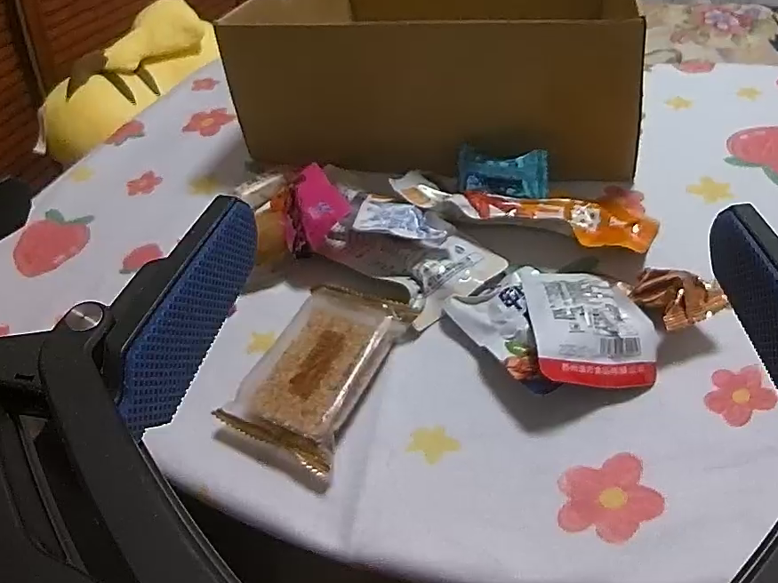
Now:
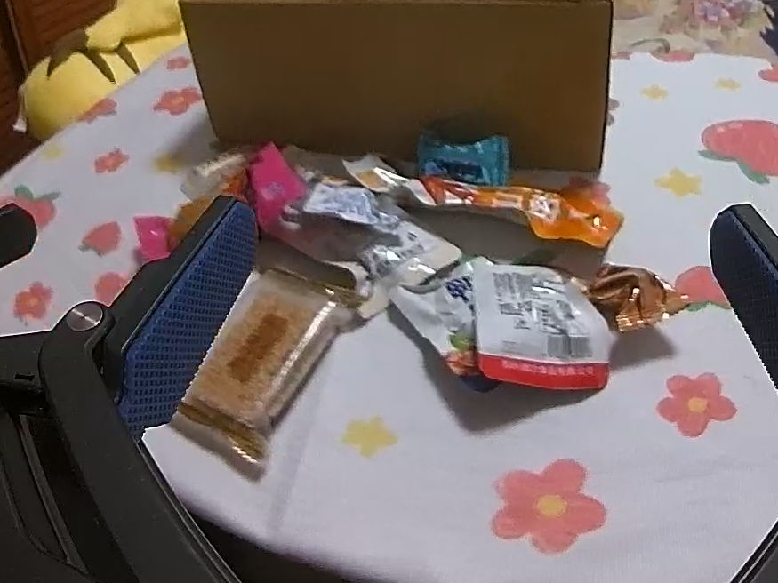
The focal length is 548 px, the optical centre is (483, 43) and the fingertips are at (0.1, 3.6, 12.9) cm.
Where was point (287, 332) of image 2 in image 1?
[345, 347]
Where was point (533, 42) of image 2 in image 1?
[570, 58]
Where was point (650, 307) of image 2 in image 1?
[694, 306]
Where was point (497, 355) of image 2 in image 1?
[556, 358]
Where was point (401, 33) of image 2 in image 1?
[441, 52]
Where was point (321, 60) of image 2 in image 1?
[360, 81]
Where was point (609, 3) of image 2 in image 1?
[641, 19]
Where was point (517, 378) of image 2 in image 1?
[575, 379]
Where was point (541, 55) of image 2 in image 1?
[578, 71]
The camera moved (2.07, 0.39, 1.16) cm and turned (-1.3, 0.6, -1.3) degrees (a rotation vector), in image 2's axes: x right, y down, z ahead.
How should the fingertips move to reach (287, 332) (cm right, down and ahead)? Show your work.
Match in image 1: (345, 347)
Lens distortion: too large to triangulate
Depth ≈ 22.0 cm
Right of the camera ≈ -9.2 cm
Down from the camera ≈ 13.6 cm
Offset = (right, down, depth) - fingertips = (-9.2, 13.6, 22.0) - (0.1, 3.6, 12.9) = (-9.3, 10.0, 9.1) cm
Between the fingers? no
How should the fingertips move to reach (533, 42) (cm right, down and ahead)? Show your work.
Match in image 1: (570, 58)
Lens distortion: small
Corrected for the turn = (570, 58) rotated by (1.3, -0.6, 1.3) degrees = (564, 47)
Parallax in x = 564 - 533 = 31 px
Pixels from centre = 564 - 483 = 81 px
Depth = (focal length * move right - pixels from centre * move ahead) / parallax = (548 * 2.07 - 81 * 1.16) / 31 = (1134.36 - 93.96) / 31 = 1040.4 / 31 = 33.6 cm
Right of the camera = (x - centre x) * depth / focal length = (533 - 483) * 33.6 / 548 = 3.1 cm
Down from the camera = (y - centre y) * depth / focal length = (42 - 43) * 33.6 / 548 = -0.1 cm
Offset = (right, down, depth) - fingertips = (3.1, -0.1, 33.6) - (0.1, 3.6, 12.9) = (3.0, -3.7, 20.7) cm
Between the fingers? no
